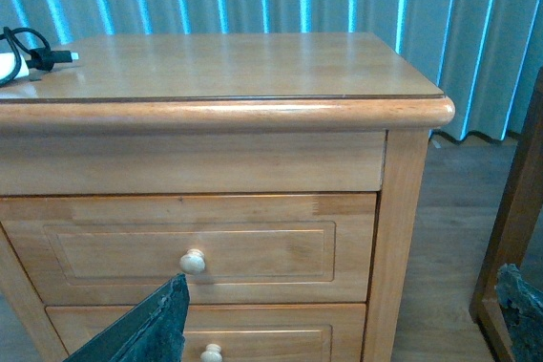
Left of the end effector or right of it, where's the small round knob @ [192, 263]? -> left
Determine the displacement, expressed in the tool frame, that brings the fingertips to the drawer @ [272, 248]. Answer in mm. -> left by 44 mm, down by 173 mm and forward by 239 mm
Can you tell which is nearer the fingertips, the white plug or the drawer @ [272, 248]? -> the drawer
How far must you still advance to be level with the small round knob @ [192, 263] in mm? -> roughly 220 mm
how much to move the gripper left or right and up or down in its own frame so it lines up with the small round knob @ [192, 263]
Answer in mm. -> left by 123 mm and down by 176 mm
